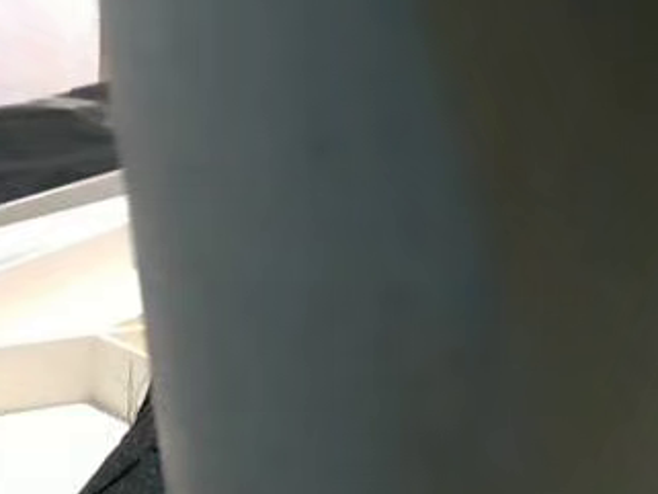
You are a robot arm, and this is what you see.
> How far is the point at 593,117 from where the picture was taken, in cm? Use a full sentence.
The estimated depth of the point at 593,117 from the camera is 4.5 cm.
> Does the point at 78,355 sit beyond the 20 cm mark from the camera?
yes
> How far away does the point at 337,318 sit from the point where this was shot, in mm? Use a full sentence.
The distance from the camera to the point at 337,318 is 52 mm.
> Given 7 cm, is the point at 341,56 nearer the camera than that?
yes
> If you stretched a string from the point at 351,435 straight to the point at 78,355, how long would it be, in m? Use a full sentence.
Measured in 3D, the distance from the point at 351,435 to the point at 78,355 is 0.298 m.
